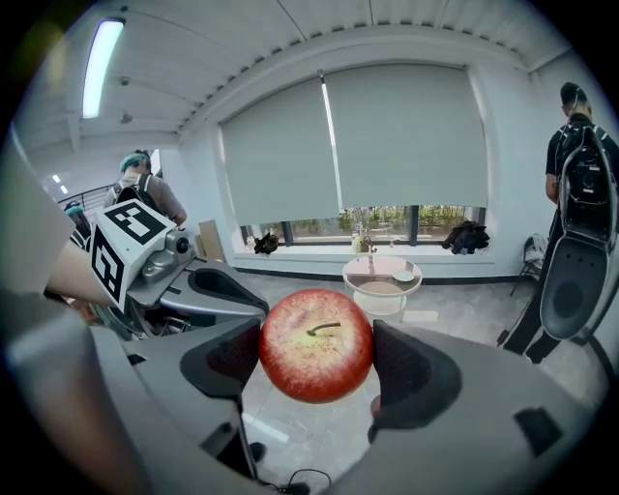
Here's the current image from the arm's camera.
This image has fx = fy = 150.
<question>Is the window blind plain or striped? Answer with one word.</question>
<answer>Plain</answer>
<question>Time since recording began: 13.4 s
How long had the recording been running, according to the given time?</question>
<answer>13.4 s</answer>
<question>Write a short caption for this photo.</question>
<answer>Gripper holding an apple indoors</answer>
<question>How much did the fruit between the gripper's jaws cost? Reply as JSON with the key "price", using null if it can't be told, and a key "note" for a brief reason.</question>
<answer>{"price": null, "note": "The photo doesn't show what the fruit cost."}</answer>
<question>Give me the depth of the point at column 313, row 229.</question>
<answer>2.23 metres</answer>
